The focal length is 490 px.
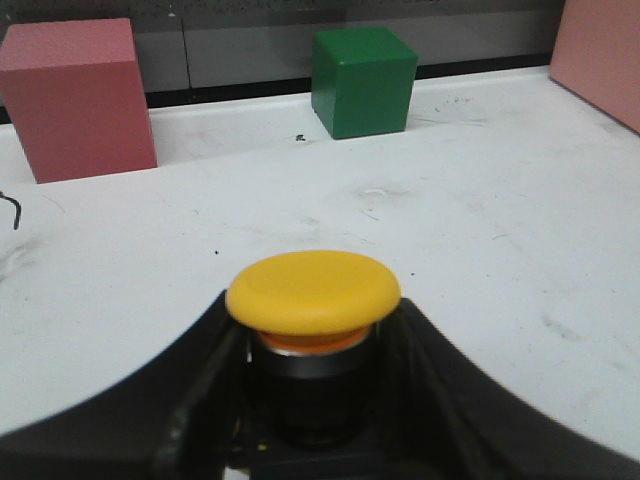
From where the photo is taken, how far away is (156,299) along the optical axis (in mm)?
195

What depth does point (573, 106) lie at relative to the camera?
34.3 centimetres

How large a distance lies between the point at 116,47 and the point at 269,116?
103mm

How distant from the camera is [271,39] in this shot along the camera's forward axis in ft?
1.033

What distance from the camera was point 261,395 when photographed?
0.104m

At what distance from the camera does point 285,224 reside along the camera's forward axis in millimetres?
235

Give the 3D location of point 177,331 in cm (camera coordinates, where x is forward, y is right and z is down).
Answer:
(18.4, -5.3, 4.2)

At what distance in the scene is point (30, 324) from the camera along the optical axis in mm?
183

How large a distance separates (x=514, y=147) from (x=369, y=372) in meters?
0.235

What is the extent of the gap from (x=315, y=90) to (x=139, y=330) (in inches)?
7.46

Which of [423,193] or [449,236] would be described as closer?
[449,236]

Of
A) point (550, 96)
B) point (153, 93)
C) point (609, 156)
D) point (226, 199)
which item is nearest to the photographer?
point (226, 199)

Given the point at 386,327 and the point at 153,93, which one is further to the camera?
the point at 153,93

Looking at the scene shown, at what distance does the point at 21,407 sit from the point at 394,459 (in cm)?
12.5

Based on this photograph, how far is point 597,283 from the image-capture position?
21.4 centimetres

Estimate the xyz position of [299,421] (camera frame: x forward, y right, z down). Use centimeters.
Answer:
(10.1, -0.4, 4.2)

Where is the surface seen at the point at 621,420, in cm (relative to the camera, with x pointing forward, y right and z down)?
(16.4, 10.0, 6.7)

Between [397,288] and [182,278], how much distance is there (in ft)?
0.394

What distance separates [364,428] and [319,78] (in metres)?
0.235

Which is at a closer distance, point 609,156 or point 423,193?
point 423,193

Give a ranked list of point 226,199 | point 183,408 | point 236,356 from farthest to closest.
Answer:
point 226,199 > point 236,356 > point 183,408

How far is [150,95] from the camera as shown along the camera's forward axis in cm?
31.8

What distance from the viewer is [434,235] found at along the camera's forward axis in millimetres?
234
